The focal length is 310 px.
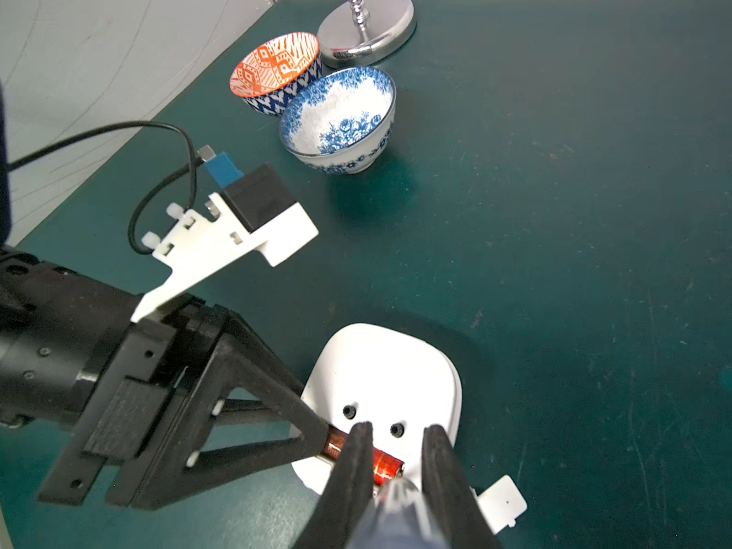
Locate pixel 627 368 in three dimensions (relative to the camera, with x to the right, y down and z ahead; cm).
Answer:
(16.5, 5.5, 18.3)

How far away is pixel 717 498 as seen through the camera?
0.480 ft

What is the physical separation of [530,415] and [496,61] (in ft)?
1.219

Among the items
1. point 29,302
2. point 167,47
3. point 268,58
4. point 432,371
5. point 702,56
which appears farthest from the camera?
point 167,47

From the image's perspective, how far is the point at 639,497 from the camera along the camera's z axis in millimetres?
156

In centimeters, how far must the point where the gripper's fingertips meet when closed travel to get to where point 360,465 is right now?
2.7

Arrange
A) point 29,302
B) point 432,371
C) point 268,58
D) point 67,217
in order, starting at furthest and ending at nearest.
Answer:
point 67,217 → point 268,58 → point 432,371 → point 29,302

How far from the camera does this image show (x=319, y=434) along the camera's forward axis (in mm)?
171

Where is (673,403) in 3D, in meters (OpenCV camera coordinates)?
(0.181, 0.071, 0.169)

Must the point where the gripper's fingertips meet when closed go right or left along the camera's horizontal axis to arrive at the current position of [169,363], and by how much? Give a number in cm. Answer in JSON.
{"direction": "left", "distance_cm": 9.9}

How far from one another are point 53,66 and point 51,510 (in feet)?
1.714

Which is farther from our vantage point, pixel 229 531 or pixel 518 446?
pixel 229 531

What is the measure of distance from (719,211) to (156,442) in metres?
0.373

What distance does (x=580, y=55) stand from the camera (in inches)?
12.81

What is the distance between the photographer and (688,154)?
0.777ft

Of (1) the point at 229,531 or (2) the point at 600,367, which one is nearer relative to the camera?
(2) the point at 600,367

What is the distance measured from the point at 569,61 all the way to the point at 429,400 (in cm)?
37.9

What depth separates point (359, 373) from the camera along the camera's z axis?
0.194m

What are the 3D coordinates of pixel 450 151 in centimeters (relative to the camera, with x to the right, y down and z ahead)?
(8.9, -12.0, 31.3)

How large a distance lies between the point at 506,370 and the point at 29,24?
686 mm

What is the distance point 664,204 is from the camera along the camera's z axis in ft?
0.735

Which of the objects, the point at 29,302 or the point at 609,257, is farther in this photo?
the point at 609,257

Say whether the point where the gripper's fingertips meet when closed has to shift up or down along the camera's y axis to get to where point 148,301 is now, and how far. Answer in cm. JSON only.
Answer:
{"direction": "up", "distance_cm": 3.8}

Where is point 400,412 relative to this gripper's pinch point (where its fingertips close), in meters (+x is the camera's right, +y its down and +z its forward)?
(0.009, 0.024, 0.082)

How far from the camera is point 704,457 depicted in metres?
0.154

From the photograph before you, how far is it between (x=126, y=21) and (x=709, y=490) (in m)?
0.801

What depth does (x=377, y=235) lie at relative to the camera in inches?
11.34
